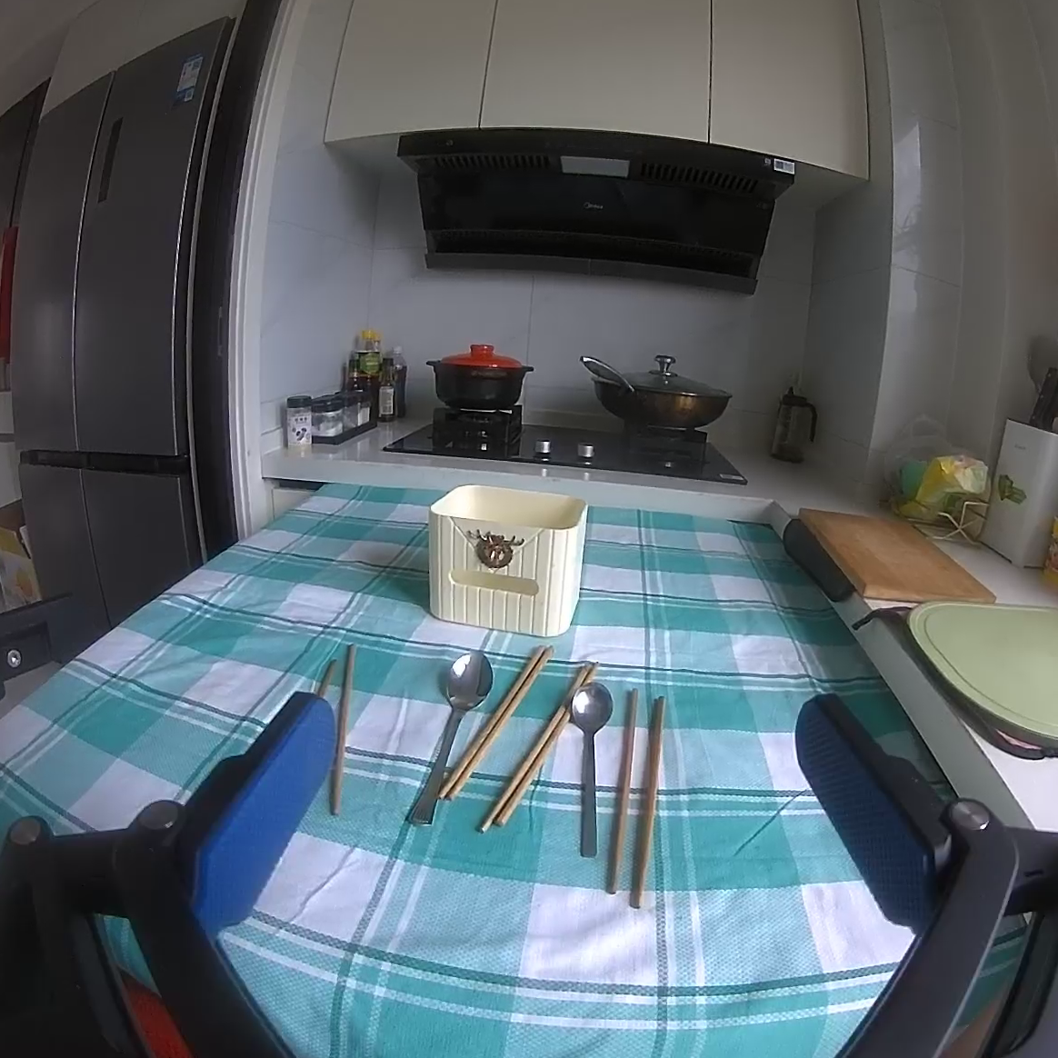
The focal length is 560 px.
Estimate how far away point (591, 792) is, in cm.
38.8
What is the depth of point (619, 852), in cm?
33.2
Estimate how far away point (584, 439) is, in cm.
136.3
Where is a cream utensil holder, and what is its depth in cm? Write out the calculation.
Position in the image: (504, 551)
Edge pixels: (429, 551), (580, 569)
Size in pixels = sqrt((580 - 429)**2 + (569 - 551)**2) = 152 px
Physical size ~ 16.4 cm
Depth = focal length * physical size / size in pixels = 560 * 16.4 / 152 = 60.4 cm
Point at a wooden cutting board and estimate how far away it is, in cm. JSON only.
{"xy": [888, 559], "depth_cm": 67.5}
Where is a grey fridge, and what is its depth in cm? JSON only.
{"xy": [125, 321], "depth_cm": 90.9}
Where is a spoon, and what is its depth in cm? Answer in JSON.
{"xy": [469, 678], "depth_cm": 48.9}
